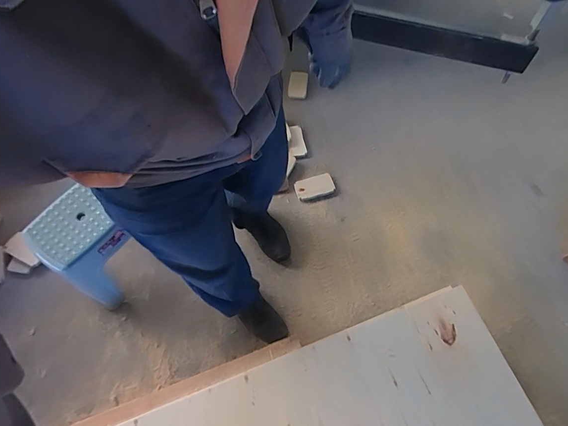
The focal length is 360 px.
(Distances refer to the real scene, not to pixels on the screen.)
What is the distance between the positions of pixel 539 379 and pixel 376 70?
4.311 feet

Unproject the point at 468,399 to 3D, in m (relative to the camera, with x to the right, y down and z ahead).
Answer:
(0.492, 0.496, 0.917)

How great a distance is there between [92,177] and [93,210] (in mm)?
927

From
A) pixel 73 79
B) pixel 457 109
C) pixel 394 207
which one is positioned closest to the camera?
pixel 73 79

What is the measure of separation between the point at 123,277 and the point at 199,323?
0.323 metres

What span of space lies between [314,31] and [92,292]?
96.5 centimetres

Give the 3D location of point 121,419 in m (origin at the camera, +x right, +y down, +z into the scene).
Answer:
(-0.445, 0.569, 1.017)

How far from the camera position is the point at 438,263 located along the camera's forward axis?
4.045 feet

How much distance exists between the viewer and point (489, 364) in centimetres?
96.1

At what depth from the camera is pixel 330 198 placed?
1379 mm

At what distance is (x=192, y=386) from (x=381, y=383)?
0.544m

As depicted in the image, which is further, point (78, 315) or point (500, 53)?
point (78, 315)

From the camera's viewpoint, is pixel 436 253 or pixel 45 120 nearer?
pixel 45 120

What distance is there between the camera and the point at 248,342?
3.865ft

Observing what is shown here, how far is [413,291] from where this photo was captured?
3.946 feet

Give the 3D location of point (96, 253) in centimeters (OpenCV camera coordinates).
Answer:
(-53.2, 11.7, 105.9)

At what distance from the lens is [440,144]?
1.468 m

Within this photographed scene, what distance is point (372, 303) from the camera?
3.951 feet

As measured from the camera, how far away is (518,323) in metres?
1.147

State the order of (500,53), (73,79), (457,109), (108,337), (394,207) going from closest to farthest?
(73,79) < (500,53) < (108,337) < (394,207) < (457,109)

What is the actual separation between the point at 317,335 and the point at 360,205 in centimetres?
50.9

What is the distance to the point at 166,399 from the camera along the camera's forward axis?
1.059m
